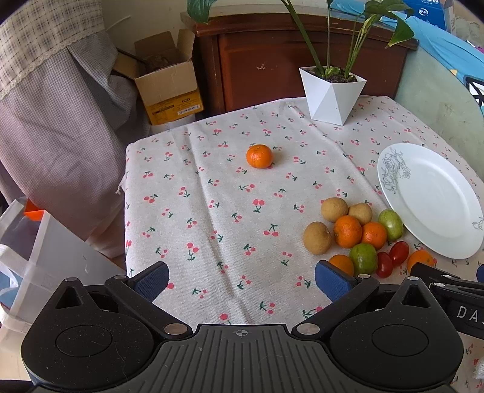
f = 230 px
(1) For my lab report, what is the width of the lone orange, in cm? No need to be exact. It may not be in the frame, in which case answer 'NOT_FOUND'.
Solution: I'd put it at 3 cm.
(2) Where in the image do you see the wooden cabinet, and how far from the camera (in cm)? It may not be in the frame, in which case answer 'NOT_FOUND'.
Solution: (302, 60), 32 cm
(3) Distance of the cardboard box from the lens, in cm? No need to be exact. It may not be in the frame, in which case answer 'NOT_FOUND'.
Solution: The camera is 40 cm from the cardboard box.
